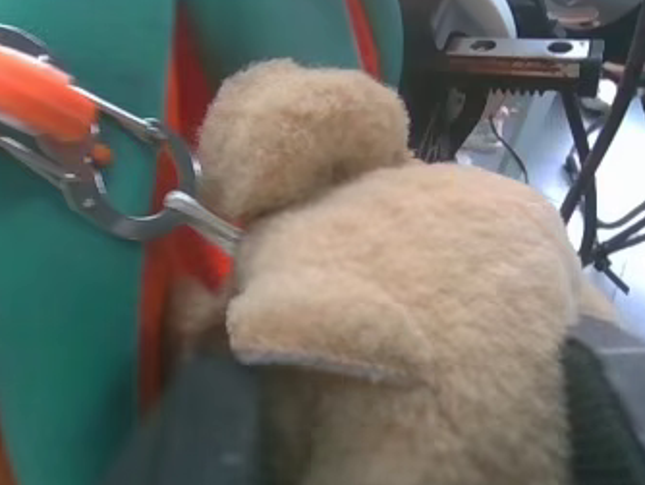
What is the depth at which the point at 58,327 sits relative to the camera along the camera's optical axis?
85mm

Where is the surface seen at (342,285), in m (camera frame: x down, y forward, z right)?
(0.005, 0.083, 0.002)

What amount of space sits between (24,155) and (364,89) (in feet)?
0.13

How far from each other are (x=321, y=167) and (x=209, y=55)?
0.03 m

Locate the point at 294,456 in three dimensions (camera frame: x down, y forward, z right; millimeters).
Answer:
(22, 78, -3)

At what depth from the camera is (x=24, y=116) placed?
0.260 feet

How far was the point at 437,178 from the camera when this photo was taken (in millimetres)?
98

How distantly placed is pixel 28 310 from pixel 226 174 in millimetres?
27

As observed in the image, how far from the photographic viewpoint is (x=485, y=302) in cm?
8.4

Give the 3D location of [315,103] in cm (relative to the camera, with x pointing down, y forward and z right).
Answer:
(-1.6, 9.0, -0.1)

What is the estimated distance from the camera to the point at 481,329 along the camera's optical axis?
8.1 centimetres

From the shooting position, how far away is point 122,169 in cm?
8.4

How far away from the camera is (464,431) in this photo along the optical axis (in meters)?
0.07

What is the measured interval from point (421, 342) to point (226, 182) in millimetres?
30

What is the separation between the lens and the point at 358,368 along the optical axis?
7.7cm

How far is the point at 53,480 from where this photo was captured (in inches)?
3.42

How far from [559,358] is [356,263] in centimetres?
2.4
